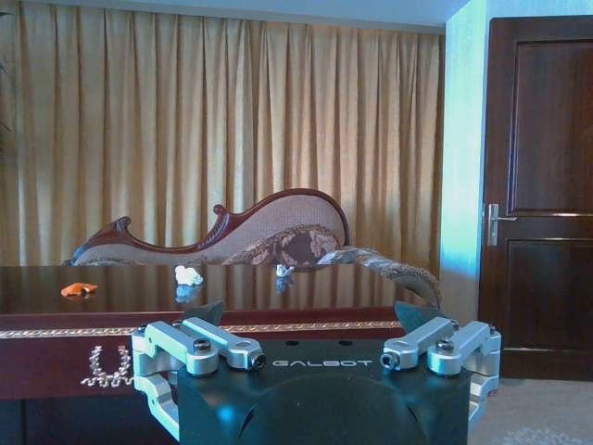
The range from the camera to pixel (426,200) is 297 cm.
The estimated depth of pixel (180,124) from the camera is 268 cm.
The z-distance from the camera to pixel (181,226) is 273 cm.
In this photo, of pixel (294,336) and pixel (52,85), the one closer to the camera is pixel (294,336).
